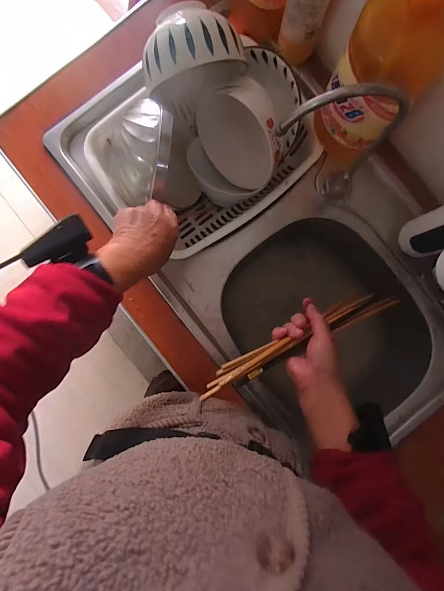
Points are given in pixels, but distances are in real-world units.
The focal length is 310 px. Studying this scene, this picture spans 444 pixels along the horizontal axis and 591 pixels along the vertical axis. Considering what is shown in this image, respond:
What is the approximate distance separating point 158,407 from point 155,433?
0.05 metres

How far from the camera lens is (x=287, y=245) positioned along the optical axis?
628mm

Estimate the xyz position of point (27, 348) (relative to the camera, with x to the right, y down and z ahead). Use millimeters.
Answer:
(-160, 44, 255)

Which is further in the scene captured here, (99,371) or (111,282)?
(99,371)

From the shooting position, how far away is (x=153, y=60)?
401 millimetres

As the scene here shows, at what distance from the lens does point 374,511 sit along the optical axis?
11.55 inches

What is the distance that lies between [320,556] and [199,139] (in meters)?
0.53

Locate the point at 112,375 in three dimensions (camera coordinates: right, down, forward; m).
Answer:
(-0.426, 0.312, 1.206)

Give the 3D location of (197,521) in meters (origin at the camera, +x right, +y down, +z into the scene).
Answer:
(-0.015, 0.137, 0.188)

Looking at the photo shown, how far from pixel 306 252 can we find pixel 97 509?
0.56 metres

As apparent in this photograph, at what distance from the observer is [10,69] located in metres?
1.26

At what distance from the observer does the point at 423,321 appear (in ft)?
1.64

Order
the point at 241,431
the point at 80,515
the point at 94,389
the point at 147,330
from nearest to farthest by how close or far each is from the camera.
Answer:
1. the point at 80,515
2. the point at 241,431
3. the point at 147,330
4. the point at 94,389

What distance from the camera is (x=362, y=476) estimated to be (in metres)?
0.31

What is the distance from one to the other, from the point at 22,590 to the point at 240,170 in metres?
0.52

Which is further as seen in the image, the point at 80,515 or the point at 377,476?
the point at 377,476

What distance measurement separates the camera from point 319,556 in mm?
188

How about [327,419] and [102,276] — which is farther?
[327,419]

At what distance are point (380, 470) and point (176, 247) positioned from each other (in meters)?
0.43

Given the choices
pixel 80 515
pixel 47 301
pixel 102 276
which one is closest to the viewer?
pixel 80 515

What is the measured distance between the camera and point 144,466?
0.720 feet

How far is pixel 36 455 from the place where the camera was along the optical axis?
498 mm

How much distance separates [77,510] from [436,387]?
1.719 ft
